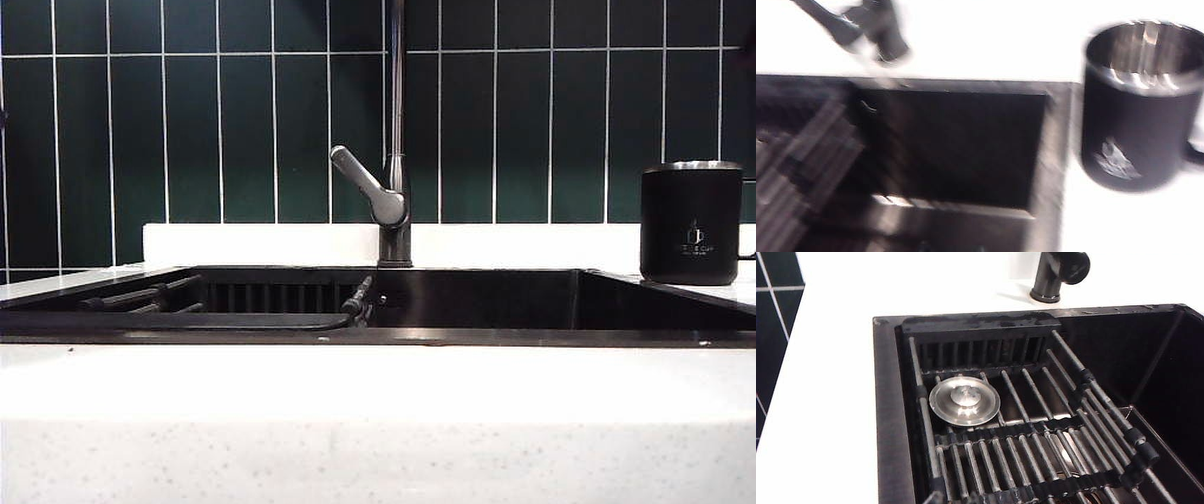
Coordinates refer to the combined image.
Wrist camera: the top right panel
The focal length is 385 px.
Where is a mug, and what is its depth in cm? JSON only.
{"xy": [1145, 104], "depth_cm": 23.3}
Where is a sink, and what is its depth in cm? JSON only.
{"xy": [958, 143], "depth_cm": 46.8}
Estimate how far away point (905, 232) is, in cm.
52.8
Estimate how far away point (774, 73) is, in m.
0.491
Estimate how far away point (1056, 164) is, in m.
0.322
